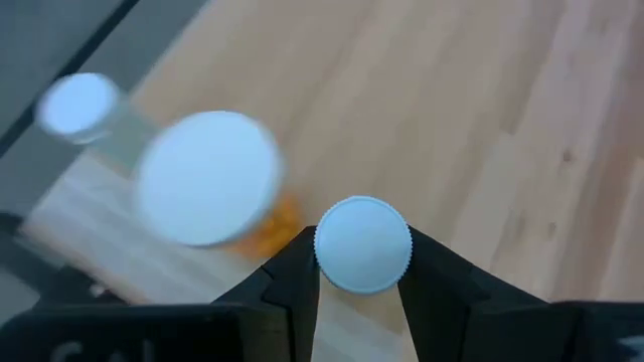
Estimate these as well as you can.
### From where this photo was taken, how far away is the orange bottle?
around 0.096 meters

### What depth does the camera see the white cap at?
around 0.084 meters

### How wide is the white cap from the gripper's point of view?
around 0.026 meters

